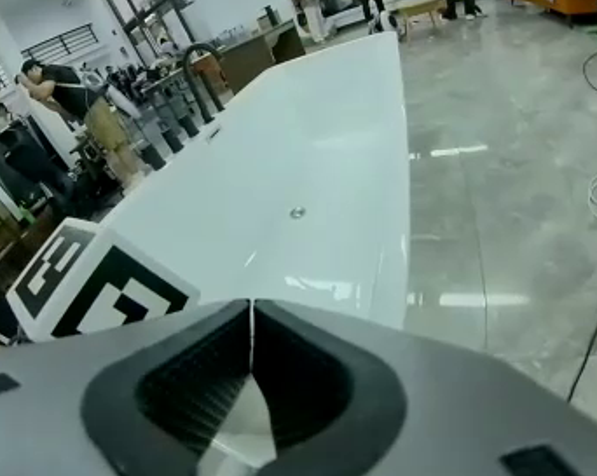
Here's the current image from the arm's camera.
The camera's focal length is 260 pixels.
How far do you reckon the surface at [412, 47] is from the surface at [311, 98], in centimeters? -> The 3D distance between the surface at [412, 47] and the surface at [311, 98] comes to 197.4 cm.
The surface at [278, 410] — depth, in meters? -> The depth of the surface at [278, 410] is 0.099 m.
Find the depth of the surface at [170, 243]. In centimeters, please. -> In this image, the depth of the surface at [170, 243] is roughly 72.5 cm.
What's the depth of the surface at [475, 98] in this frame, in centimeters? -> From the viewpoint of this photo, the surface at [475, 98] is 128.4 cm away.
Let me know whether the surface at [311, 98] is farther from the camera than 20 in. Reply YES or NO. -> YES
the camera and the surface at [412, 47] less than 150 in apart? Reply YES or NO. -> YES
